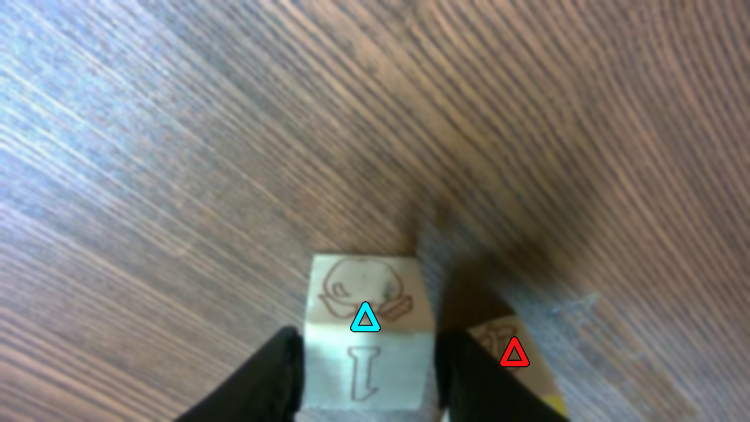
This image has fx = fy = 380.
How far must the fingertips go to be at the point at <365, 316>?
0.9 cm
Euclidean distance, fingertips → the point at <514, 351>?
4.7 cm
